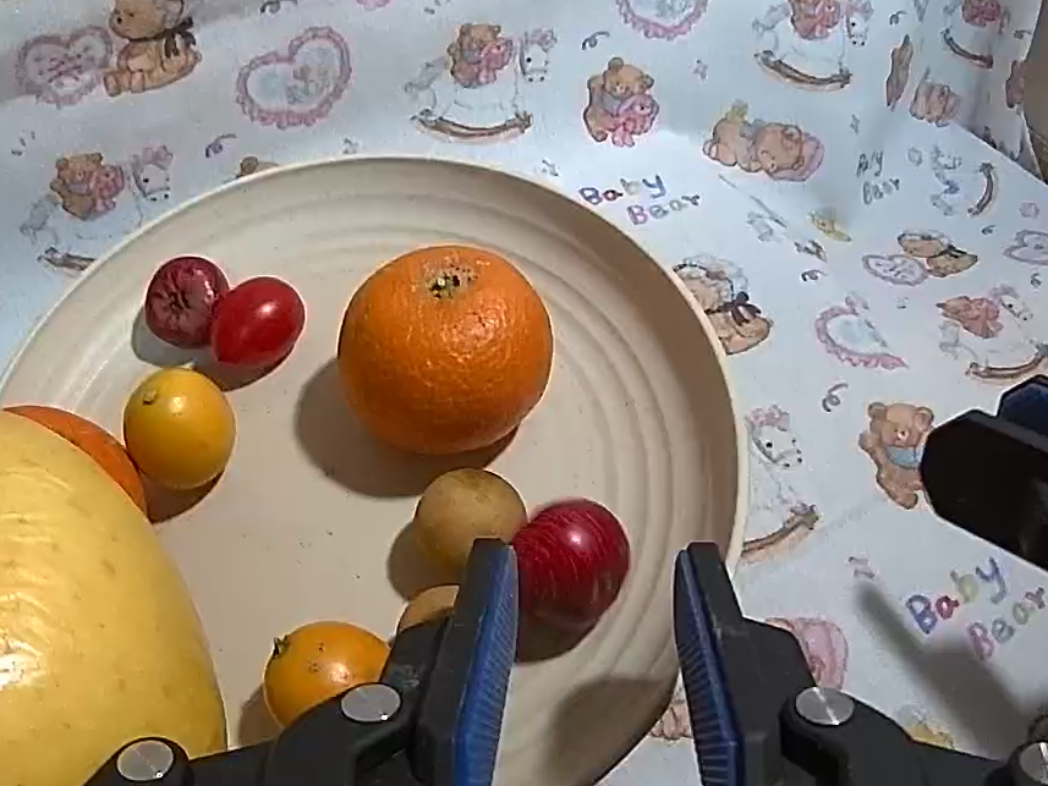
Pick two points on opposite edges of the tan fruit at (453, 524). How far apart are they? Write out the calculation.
Real size: about 2.3 cm
Edges: (421, 552), (506, 481)
Apparent size = sqrt((506 - 421)^2 + (552 - 481)^2) = 111 px
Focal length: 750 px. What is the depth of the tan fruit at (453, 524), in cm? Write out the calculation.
Depth = focal length * real size / apparent size = 750 * 2.3 / 111 = 15.5 cm
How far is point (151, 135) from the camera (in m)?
0.186
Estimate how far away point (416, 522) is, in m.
0.152
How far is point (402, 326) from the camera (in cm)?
15.6
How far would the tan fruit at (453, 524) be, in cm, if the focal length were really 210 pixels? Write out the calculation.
Depth = focal length * real size / apparent size = 210 * 2.3 / 111 = 4.4 cm
